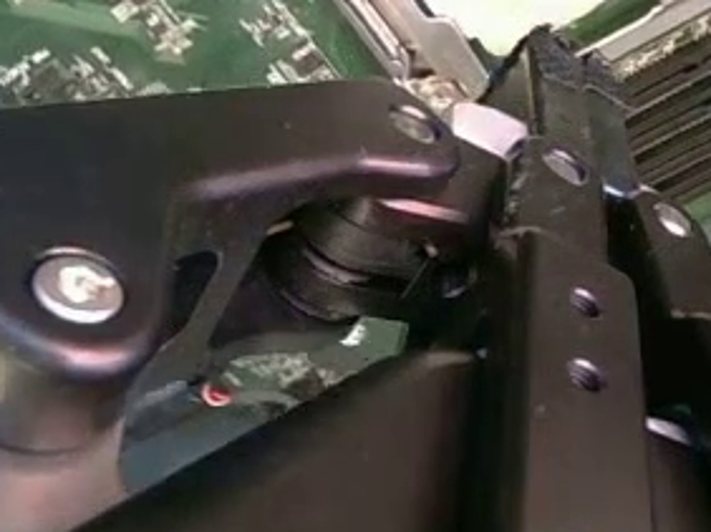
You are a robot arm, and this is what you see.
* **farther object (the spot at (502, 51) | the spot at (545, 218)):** the spot at (502, 51)
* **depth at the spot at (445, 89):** 22.5cm
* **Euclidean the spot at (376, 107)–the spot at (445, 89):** 11.8cm
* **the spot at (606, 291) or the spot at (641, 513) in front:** the spot at (641, 513)
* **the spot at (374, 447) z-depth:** 7.6cm
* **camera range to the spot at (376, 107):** 11.1cm
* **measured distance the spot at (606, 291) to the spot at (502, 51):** 13.2cm
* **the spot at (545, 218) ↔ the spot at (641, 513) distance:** 4.2cm
